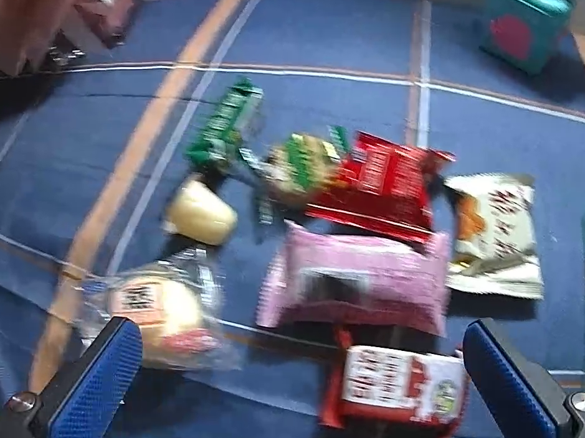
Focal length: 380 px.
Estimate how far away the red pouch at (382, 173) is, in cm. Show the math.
Physical size ≈ 5.6 cm
Edge pixels: (367, 229), (391, 142)
Size in pixels = √((391 - 367)² + (229 - 142)²) = 90 px
Depth = focal length · physical size / size in pixels = 380 · 5.6 / 90 = 23.6 cm
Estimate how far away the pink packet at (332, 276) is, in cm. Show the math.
Physical size ≈ 10.5 cm
Edge pixels: (266, 274), (445, 282)
Size in pixels = √((445 - 266)² + (282 - 274)²) = 179 px
Depth = focal length · physical size / size in pixels = 380 · 10.5 / 179 = 22.3 cm
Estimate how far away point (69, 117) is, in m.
0.35
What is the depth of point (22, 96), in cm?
39.0
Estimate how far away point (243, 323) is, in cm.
22.9
